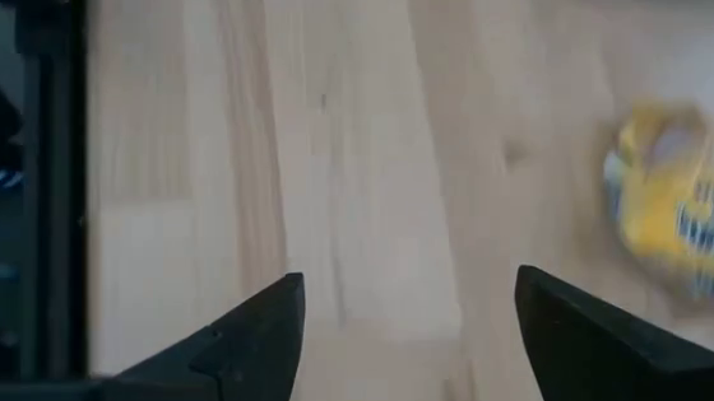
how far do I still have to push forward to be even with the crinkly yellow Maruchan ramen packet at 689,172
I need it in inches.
5.3
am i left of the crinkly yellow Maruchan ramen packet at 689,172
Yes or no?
yes
